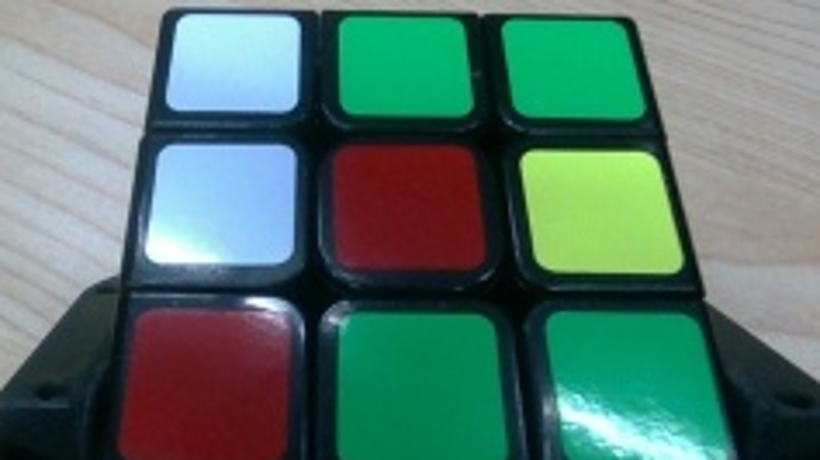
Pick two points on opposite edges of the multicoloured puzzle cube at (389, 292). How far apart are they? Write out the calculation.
Physical size ≈ 5.1 cm
Edges: (126, 292), (700, 292)
Size in the image = 700 − 126 = 574 px
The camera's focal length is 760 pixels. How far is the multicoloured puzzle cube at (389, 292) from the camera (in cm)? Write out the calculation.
Depth = focal length × physical size ÷ size in the image = 760 × 5.1 ÷ 574 = 6.8 cm
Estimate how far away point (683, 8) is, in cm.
16.4
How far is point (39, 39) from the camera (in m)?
0.162
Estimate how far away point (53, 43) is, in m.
0.161
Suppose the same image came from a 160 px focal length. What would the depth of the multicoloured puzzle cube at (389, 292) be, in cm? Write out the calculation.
Depth = focal length × physical size ÷ size in the image = 160 × 5.1 ÷ 574 = 1.4 cm
